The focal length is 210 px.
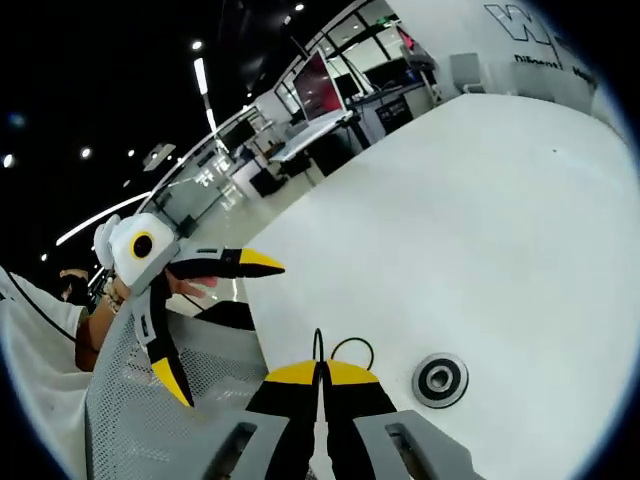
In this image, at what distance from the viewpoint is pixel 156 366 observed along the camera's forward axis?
121mm

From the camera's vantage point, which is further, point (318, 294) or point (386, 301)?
point (318, 294)

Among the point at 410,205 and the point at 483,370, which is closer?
the point at 483,370

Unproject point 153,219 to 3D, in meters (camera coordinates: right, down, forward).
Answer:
(-0.164, -0.036, 0.156)

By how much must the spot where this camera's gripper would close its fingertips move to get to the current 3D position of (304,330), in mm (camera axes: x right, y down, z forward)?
(-24, 23, 106)

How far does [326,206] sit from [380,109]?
1.822 meters

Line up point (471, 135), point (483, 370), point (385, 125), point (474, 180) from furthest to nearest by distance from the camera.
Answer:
point (385, 125)
point (471, 135)
point (474, 180)
point (483, 370)

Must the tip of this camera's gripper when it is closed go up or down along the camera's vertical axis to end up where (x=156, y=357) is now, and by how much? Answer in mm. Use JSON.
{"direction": "down", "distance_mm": 26}

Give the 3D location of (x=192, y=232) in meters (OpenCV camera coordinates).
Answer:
(-3.503, -0.657, 4.937)

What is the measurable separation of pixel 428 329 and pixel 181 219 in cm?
599.5

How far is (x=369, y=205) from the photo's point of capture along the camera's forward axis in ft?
1.105

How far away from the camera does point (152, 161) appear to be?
10.443 ft

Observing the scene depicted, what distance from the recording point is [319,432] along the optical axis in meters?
0.138

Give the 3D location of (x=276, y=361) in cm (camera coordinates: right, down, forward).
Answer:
(-5.2, 12.0, 21.9)

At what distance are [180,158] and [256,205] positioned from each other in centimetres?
316.3

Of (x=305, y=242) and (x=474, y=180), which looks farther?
(x=305, y=242)

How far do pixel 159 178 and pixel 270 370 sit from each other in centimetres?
615.8

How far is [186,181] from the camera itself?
435.8 cm

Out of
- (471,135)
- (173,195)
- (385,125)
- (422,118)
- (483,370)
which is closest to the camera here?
(483,370)

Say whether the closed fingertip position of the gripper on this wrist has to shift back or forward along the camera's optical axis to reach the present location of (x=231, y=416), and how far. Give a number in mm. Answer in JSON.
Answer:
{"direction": "back", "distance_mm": 78}

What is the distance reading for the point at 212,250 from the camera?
8.27 inches

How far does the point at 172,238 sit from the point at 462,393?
28.8cm

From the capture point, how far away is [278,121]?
173.96 inches

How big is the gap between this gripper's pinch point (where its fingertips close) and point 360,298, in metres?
0.105

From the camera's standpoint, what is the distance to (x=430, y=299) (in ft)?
0.578

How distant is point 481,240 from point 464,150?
24.6 centimetres

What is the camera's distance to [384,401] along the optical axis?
6.1 cm
